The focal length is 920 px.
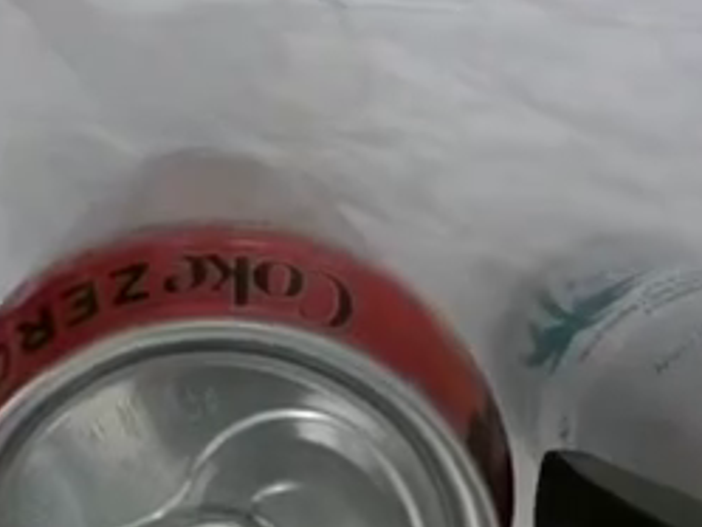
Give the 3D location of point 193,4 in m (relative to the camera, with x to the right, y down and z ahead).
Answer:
(-0.033, -0.054, 0.190)

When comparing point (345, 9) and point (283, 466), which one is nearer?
point (283, 466)

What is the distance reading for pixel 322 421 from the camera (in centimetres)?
9.0

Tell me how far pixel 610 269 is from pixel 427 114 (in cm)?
5.1

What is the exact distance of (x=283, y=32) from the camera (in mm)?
193

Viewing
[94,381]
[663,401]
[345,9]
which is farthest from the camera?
[345,9]

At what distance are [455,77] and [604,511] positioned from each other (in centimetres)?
11.8

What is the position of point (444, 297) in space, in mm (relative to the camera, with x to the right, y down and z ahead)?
(19, 8, 207)

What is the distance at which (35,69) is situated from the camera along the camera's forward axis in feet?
0.62

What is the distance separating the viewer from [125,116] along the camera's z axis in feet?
0.63

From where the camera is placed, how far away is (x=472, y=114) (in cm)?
20.0

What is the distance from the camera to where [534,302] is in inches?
8.24

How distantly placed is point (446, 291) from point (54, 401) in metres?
0.13

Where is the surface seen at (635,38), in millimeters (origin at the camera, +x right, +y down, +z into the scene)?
(54, -44, 201)

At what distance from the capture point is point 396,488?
0.302 feet

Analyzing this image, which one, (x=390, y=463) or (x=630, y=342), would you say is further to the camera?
(x=630, y=342)

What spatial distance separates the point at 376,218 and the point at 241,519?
0.12 meters

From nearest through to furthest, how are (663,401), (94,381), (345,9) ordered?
(94,381) → (663,401) → (345,9)

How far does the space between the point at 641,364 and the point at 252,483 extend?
104 millimetres

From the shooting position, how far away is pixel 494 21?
197mm

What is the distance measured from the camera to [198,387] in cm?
8.7

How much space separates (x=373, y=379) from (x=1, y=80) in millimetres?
135

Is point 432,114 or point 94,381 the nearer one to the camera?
point 94,381
